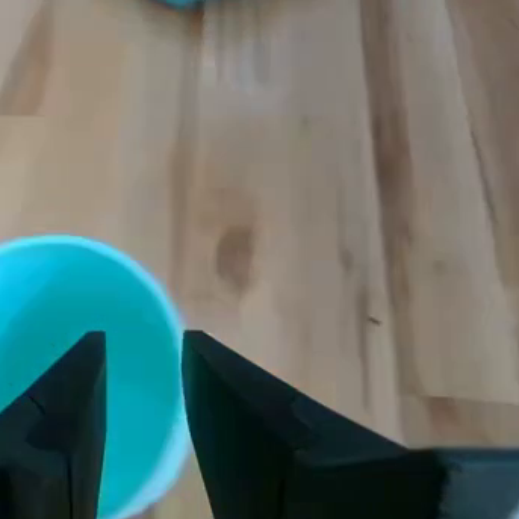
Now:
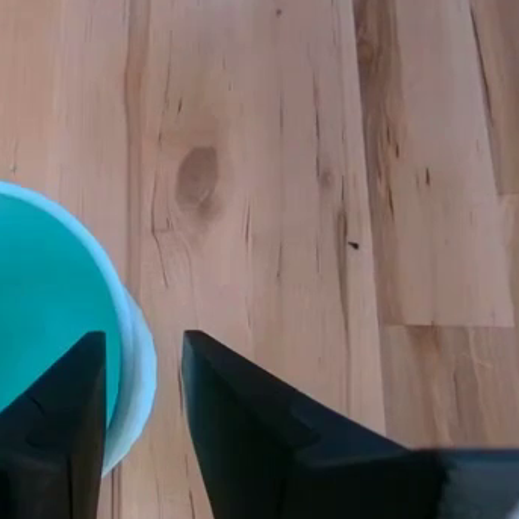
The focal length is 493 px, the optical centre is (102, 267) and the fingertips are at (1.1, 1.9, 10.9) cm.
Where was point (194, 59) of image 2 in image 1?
[233, 156]
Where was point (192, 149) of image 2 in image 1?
[230, 229]
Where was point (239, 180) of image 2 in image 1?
[271, 258]
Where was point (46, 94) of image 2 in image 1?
[105, 176]
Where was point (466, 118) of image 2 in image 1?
[471, 218]
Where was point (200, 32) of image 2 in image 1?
[240, 134]
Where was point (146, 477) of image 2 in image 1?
out of view
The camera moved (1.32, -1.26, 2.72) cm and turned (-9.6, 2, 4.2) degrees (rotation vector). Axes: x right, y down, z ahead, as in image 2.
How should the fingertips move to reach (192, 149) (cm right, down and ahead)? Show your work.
Same point in image 1: (230, 229)
Lens distortion: small
With the camera's turn undone = (230, 229) rotated by (9.6, -2, -4.2) degrees = (209, 136)
Disparity in x = 209 - 192 = 17 px
Pixels from centre = 209 - 102 = 107 px
Depth = (focal length * move right - pixels from centre * move ahead) / disparity = (493 * 1.32 - 107 * 2.72) / 17 = (650.76 - 291.04) / 17 = 359.72 / 17 = 21.2 cm
Right of the camera = (x - centre x) * depth / focal length = (192 - 102) * 21.2 / 493 = 3.9 cm
Down from the camera = (y - centre y) * depth / focal length = (149 - 267) * 21.2 / 493 = -5.1 cm
From the fingertips = (right, down, depth) - fingertips = (3.9, -5.1, 21.2) - (1.1, 1.9, 10.9) = (2.8, -7.0, 10.3) cm
Is that point where the fingertips would close? no
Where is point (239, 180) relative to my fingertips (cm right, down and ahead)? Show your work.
Same point in image 1: (271, 258)
Lens distortion: small
With the camera's turn undone = (271, 258) rotated by (9.6, -2, -4.2) degrees = (251, 163)
Disparity in y = 163 - 180 = -17 px
Pixels from centre = 163 - 267 = -104 px
Depth = (focal length * move down - pixels from centre * move ahead) / disparity = (493 * (-1.26) - (-104) * 2.72) / (-17) = (-621.18 - (-282.88)) / (-17) = -338.3 / (-17) = 19.9 cm
Right of the camera = (x - centre x) * depth / focal length = (239 - 102) * 19.9 / 493 = 5.5 cm
Down from the camera = (y - centre y) * depth / focal length = (180 - 267) * 19.9 / 493 = -3.5 cm
From the fingertips = (right, down, depth) - fingertips = (5.5, -3.5, 19.9) - (1.1, 1.9, 10.9) = (4.4, -5.4, 9.0) cm
Is that point where the fingertips would close? no
